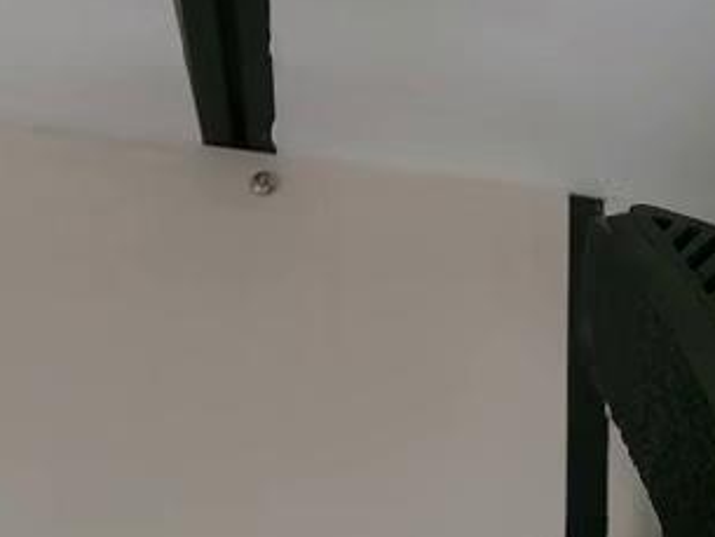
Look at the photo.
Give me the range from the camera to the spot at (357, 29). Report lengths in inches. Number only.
15.2
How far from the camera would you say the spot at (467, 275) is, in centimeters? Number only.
46.3
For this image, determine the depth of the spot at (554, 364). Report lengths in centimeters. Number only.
44.6
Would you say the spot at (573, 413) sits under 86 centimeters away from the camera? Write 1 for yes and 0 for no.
1
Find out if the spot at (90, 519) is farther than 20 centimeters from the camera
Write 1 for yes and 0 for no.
1
